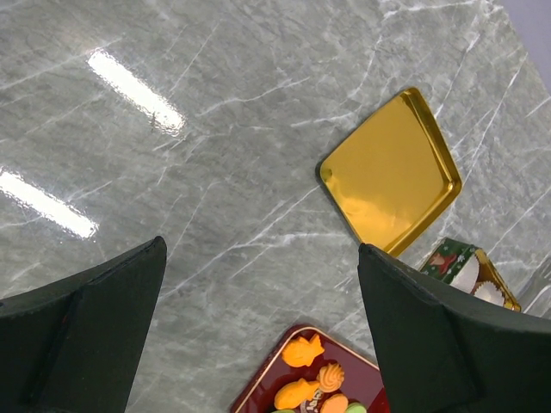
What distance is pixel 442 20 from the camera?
431 millimetres

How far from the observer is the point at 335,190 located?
0.41 m

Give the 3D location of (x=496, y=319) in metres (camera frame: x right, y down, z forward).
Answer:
(0.045, 0.022, 0.067)

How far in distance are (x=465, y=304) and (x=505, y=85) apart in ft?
1.80

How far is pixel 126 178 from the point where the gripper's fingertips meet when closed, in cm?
22.6

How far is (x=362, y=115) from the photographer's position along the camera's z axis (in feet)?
1.35

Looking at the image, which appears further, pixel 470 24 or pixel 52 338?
pixel 470 24

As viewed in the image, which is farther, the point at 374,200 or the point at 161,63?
the point at 374,200

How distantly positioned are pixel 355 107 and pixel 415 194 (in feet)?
0.50

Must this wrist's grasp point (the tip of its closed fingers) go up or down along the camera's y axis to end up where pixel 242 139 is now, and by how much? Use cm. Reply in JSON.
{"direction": "up", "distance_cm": 9.1}

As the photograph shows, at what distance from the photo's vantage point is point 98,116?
1.002ft

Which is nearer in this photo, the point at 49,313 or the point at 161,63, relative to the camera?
the point at 49,313

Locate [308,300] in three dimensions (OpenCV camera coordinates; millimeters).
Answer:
(44, 117, 429)

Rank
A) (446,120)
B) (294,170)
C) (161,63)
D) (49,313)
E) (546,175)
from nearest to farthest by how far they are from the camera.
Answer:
(49,313) → (161,63) → (294,170) → (446,120) → (546,175)

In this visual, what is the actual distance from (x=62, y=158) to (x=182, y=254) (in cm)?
14.4

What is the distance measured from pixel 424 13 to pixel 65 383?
50.4 centimetres

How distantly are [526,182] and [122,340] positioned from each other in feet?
2.13

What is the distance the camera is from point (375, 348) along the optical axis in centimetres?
12.3

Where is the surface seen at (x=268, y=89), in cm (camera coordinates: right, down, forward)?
(-0.7, -12.7, 36.0)

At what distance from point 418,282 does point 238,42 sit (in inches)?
12.55

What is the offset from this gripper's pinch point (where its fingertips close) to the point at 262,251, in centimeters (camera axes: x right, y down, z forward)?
(-0.8, 3.2, 24.2)

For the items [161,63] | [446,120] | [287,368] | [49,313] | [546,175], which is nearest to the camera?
[49,313]

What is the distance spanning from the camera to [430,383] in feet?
0.26

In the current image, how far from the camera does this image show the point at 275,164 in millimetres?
379

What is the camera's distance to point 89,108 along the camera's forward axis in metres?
0.30

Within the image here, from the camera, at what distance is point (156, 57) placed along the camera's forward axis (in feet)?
1.03

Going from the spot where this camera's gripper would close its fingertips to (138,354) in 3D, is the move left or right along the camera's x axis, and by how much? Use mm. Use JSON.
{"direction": "left", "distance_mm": 44}
